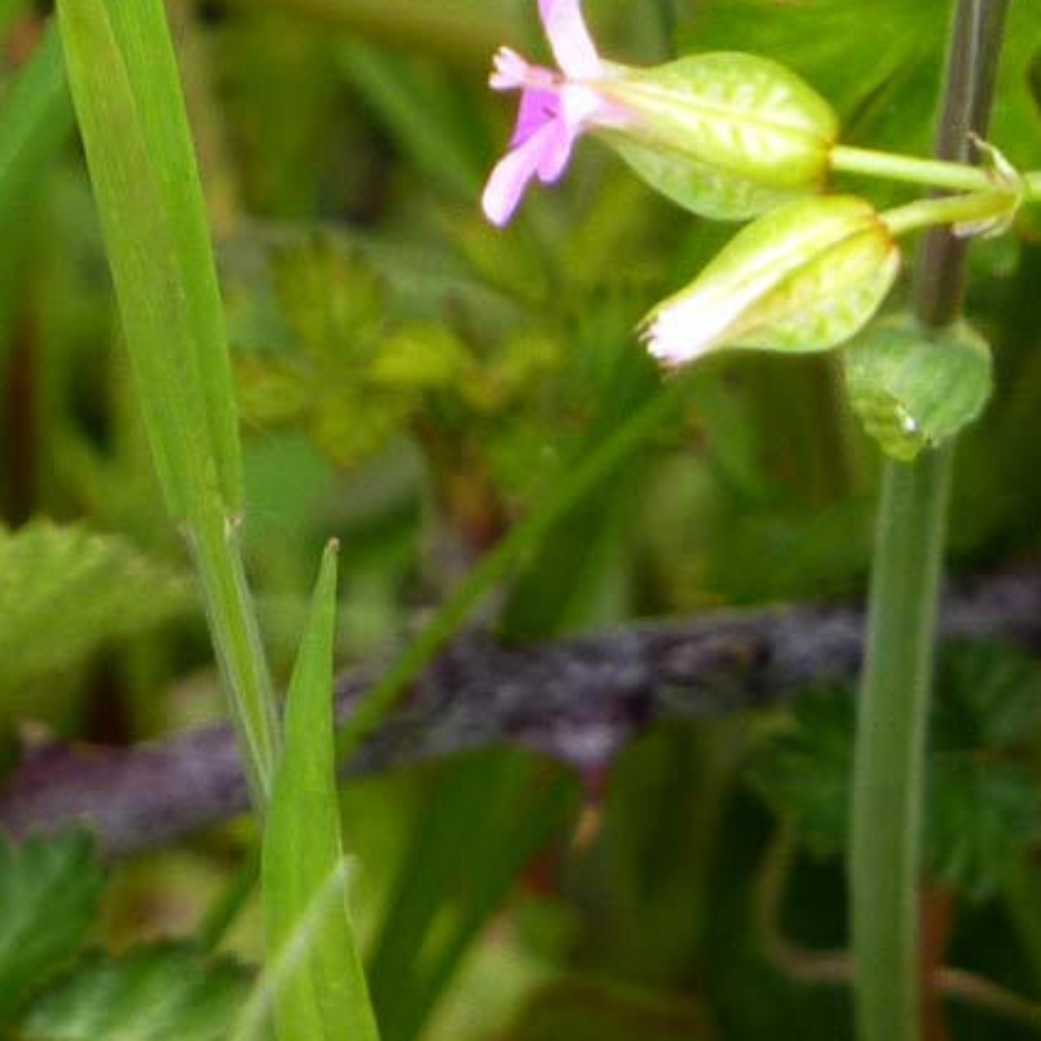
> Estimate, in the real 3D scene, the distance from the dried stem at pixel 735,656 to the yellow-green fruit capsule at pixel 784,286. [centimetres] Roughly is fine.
My estimate is 4 cm.
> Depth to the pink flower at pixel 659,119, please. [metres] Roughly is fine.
Somewhere near 0.11 m.
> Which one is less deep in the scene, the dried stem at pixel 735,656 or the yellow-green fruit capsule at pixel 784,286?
The yellow-green fruit capsule is closest.
